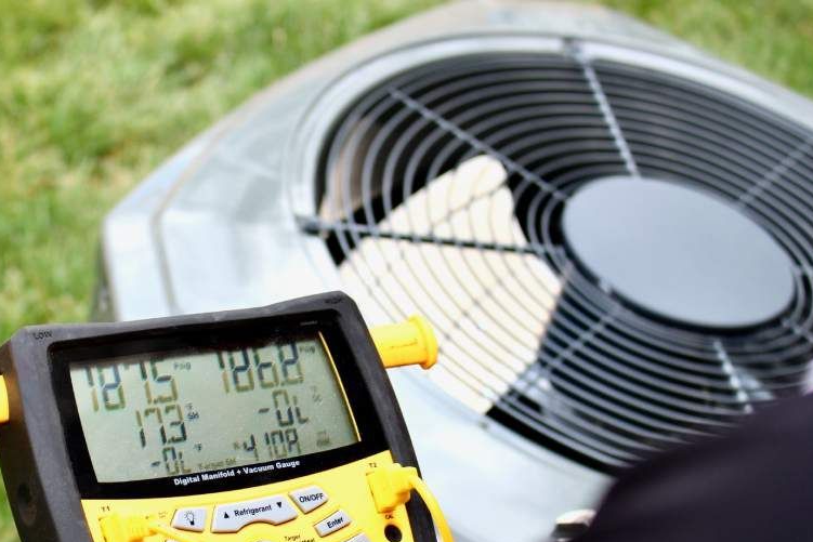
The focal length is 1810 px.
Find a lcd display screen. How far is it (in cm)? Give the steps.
Location: (209, 408)
Edge pixels: (79, 421), (344, 397)
Span in the image = √((344 − 79)² + (421 − 397)²) = 266 px
True span ≈ 11.1 cm
Distance = focal length × true span ÷ span in the image = 1810 × 11.1 ÷ 266 = 75.5 cm
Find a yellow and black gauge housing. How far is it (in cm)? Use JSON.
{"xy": [227, 494], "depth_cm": 74.5}
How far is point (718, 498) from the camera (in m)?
0.52
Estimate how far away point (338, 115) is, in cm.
99.0
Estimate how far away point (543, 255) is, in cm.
92.7
